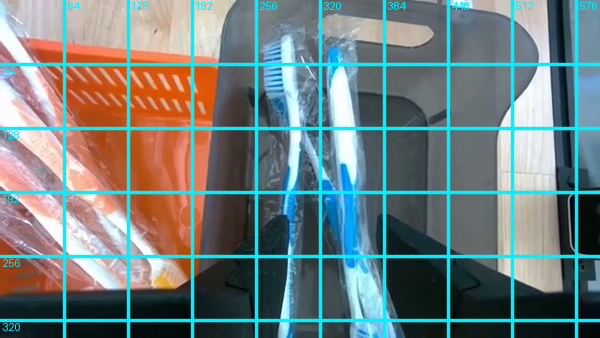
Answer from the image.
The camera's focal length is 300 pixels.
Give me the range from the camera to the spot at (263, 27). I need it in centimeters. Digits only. 13.4
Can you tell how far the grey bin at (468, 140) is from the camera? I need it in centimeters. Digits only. 17.5
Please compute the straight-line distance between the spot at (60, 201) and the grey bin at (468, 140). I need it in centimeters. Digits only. 21.4
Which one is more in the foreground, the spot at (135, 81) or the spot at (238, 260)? spot at (238, 260)
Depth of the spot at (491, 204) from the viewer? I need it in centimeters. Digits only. 15.2
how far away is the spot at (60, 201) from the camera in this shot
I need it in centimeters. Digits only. 14.0
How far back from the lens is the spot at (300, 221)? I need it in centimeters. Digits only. 17.5
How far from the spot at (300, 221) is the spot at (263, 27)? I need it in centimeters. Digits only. 10.3
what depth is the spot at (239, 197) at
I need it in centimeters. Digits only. 18.4
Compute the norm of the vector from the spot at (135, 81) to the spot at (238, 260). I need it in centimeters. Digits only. 13.0
